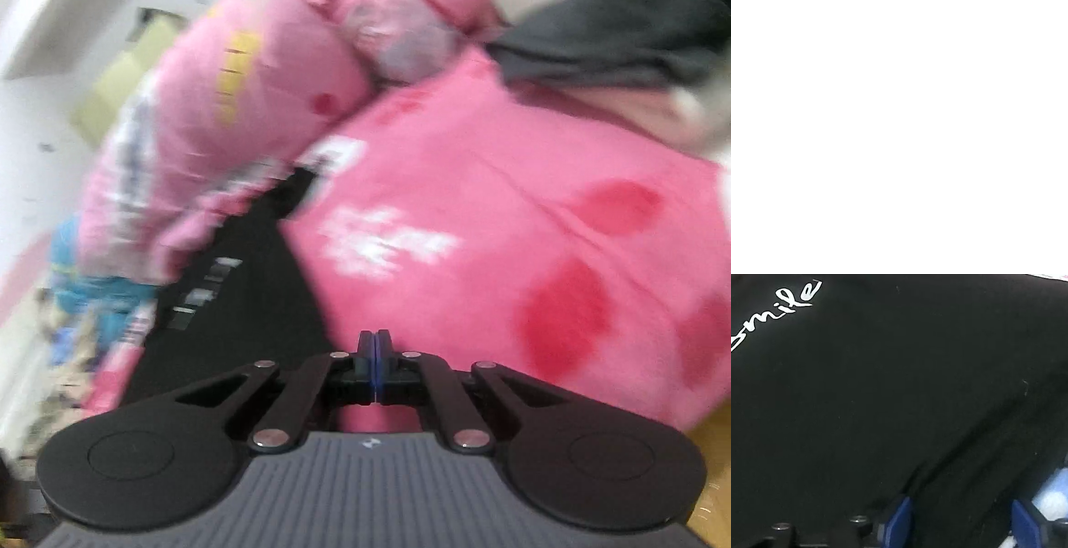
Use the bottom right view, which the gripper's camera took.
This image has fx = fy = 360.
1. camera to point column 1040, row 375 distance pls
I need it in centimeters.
21.5 centimeters
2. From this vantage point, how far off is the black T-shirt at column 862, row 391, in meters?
0.230 meters
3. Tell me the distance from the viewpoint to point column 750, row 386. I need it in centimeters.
25.7 centimeters
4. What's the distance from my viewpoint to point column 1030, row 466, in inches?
6.5 inches
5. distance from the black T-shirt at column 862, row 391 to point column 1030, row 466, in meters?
0.116 meters
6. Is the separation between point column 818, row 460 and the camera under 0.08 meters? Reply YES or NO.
NO
